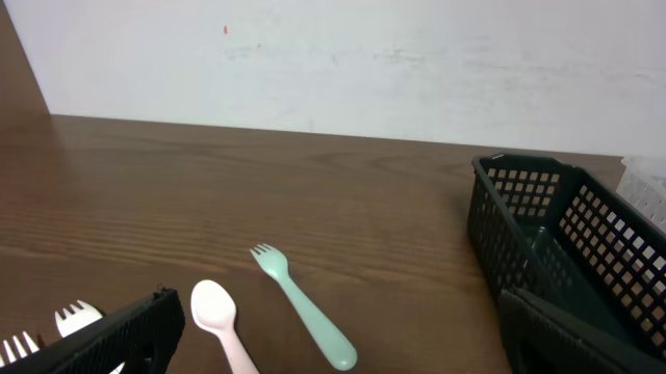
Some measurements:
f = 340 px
If this image were projected onto a thin screen and watched from in front of the screen, would the pale plastic fork at (x=336, y=347) appear to the right or left of the white spoon at (x=213, y=306)?
Right
If a box is put right beside the white spoon at (x=213, y=306) on its left-hand side in the picture, is it horizontally closer to the pale plastic fork at (x=336, y=347) than the white spoon at (x=213, y=306) is?
No
